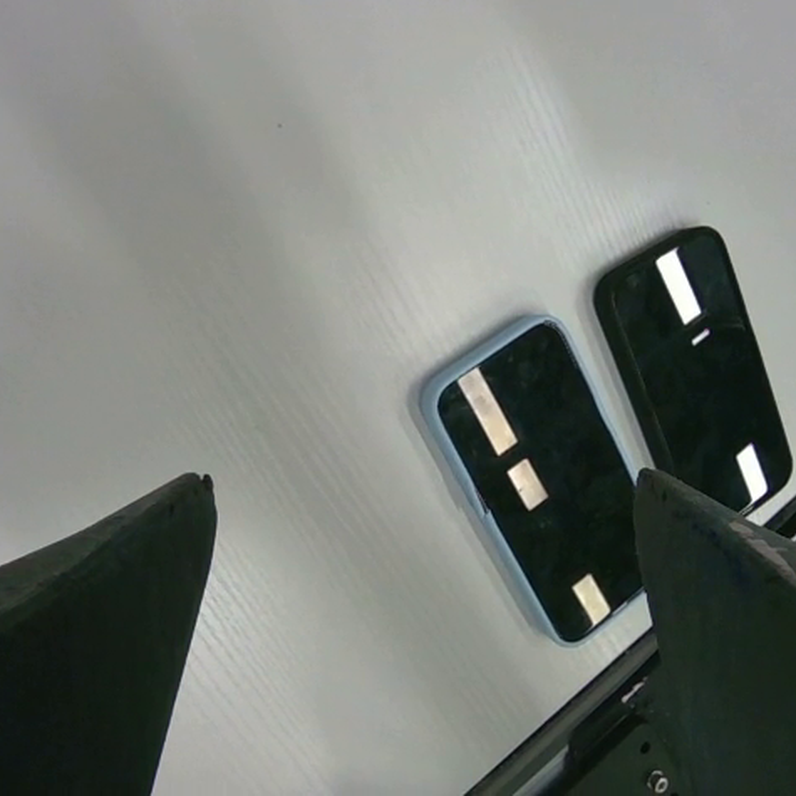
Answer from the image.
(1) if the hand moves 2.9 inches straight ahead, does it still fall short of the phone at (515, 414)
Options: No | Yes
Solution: Yes
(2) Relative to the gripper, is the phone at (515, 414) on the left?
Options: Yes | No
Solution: No
